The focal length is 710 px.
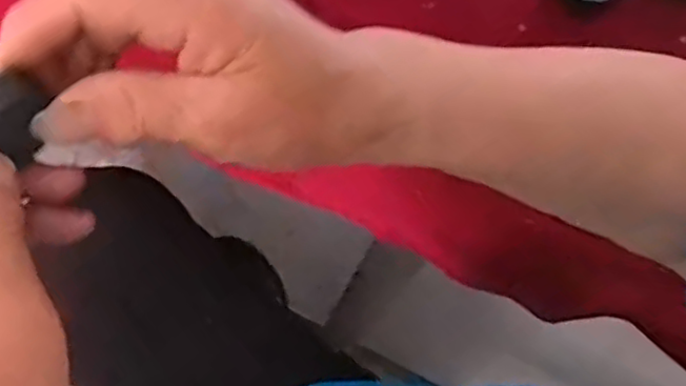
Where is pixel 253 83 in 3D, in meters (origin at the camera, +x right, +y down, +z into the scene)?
(-0.028, -0.033, 0.214)

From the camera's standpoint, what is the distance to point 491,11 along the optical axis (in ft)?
1.408

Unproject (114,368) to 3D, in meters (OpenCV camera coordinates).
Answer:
(-0.165, 0.127, 0.505)

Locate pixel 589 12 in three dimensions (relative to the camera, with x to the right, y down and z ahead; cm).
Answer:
(13.4, -10.3, 43.0)

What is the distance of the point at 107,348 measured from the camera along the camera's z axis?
503 mm

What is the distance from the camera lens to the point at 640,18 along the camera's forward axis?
1.411ft

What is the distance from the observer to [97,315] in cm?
50.1

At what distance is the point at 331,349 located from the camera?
0.514 m

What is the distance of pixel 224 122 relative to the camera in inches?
8.52

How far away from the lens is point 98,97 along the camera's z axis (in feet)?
0.687

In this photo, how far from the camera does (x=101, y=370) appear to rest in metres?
0.504

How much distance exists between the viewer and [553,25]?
0.429 m
